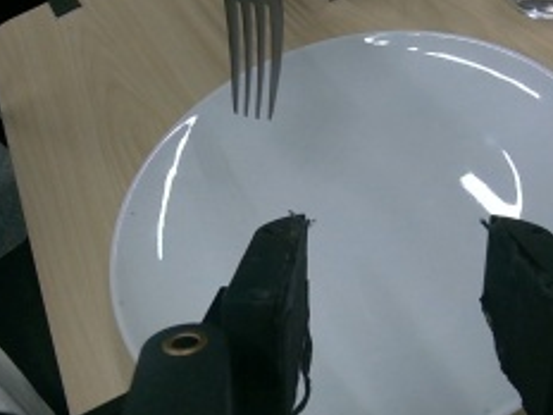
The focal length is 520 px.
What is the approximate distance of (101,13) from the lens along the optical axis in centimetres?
41.3

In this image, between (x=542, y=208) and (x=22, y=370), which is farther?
(x=22, y=370)

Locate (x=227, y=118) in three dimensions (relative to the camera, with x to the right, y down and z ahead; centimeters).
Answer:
(-2.3, -4.4, 26.2)

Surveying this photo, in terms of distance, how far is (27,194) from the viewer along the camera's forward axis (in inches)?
11.87

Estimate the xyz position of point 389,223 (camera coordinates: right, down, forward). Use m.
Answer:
(0.047, 0.006, 0.210)

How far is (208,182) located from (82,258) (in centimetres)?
7.1

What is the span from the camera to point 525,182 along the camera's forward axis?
0.648ft

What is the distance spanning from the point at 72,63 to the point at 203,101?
0.158 meters

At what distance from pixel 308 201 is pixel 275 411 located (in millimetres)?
160

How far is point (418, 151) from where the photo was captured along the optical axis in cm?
22.8

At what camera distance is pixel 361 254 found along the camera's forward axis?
0.673 ft

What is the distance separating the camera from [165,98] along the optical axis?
0.320 metres

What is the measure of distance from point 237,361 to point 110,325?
171 millimetres

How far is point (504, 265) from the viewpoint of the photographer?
7.9 cm

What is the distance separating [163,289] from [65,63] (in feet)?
0.771

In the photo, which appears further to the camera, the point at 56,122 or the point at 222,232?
the point at 56,122

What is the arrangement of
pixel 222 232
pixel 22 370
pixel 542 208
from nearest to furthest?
pixel 542 208 → pixel 222 232 → pixel 22 370

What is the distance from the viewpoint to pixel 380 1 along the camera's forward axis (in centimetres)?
32.0

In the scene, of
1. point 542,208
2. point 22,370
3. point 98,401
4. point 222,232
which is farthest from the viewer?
point 22,370

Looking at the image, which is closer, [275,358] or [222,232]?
[275,358]

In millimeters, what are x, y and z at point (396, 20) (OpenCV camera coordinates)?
(72, -111, 303)

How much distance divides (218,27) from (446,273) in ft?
0.791

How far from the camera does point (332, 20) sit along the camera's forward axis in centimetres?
32.2
